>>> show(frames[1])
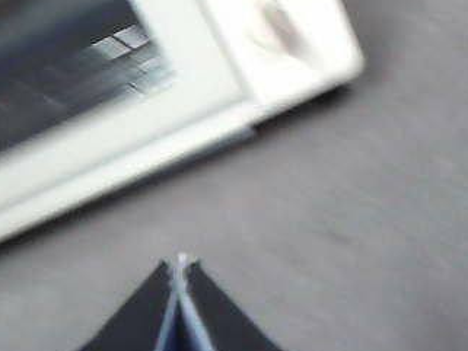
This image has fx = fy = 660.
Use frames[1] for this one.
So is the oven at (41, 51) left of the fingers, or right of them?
left
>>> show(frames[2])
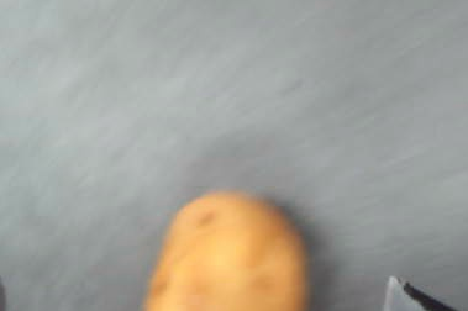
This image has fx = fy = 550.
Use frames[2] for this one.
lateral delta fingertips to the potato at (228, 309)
0.008 meters to the right
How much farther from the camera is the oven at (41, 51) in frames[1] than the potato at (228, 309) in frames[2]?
0.158 meters
